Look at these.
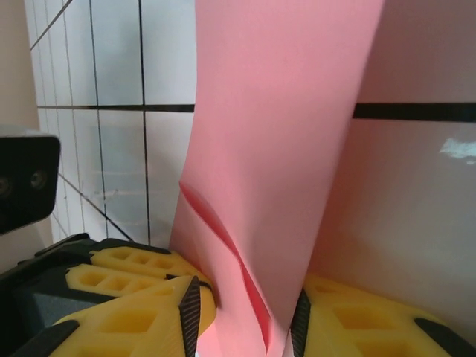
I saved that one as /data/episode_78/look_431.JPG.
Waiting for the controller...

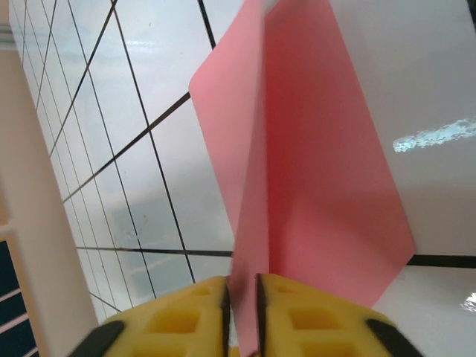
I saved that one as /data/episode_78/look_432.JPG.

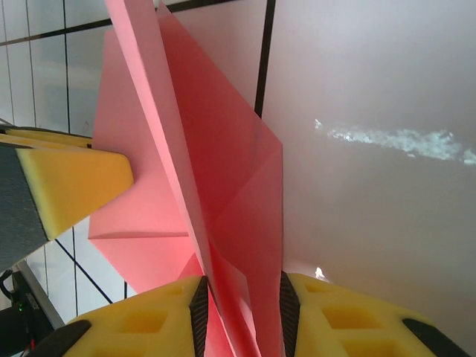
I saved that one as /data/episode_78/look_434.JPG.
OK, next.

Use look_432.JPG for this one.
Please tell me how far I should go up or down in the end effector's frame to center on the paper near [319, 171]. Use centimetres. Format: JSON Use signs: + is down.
{"down_cm": -2.3}
